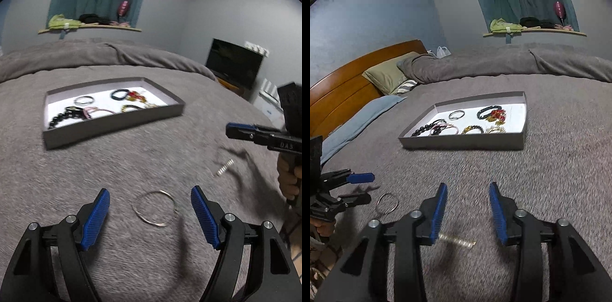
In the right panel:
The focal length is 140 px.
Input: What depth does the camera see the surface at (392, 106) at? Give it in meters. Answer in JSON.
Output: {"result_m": 0.820}
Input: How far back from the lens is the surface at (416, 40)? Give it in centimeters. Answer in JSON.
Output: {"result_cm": 141.5}
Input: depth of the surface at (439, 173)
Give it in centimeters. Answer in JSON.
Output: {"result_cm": 23.6}
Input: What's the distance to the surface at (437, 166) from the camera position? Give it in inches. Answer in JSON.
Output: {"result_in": 9.9}
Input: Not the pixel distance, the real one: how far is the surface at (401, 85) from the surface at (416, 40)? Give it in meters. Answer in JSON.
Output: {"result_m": 0.964}
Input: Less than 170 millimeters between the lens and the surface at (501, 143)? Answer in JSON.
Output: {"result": false}
